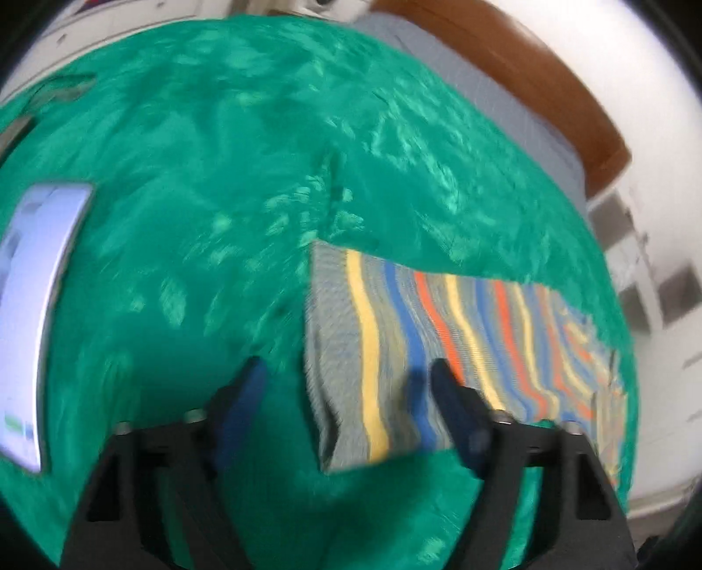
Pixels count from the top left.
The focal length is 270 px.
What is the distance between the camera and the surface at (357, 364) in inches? Approx. 4.6 inches.
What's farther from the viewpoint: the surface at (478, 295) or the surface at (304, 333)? The surface at (478, 295).
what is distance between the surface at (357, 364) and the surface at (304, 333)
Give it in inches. Approx. 1.1 inches.
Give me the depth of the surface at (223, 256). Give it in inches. Approx. 4.6 inches.
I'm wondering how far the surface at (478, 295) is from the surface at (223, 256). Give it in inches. Approx. 6.6 inches.
